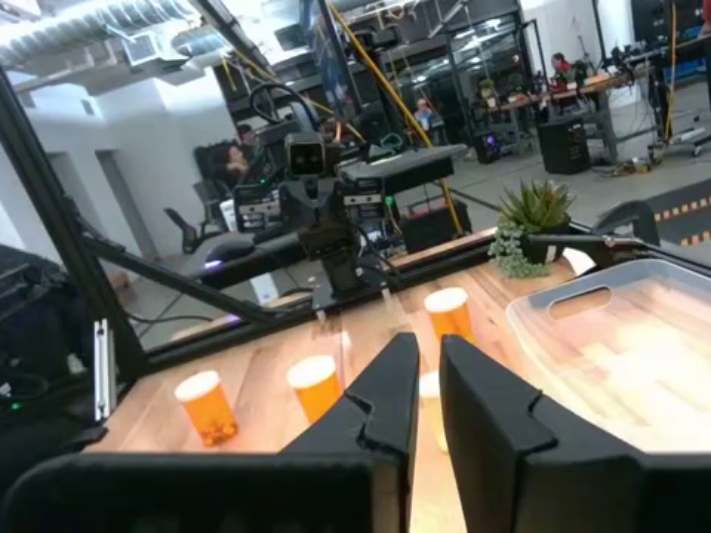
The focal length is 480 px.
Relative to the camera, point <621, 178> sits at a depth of 4.094 metres.
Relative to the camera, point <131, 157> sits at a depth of 4.637 metres.
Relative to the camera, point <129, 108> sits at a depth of 4.577 metres.
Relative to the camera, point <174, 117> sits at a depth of 4.621 metres.
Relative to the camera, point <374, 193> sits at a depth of 0.617 metres.
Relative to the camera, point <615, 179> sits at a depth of 4.111 metres.
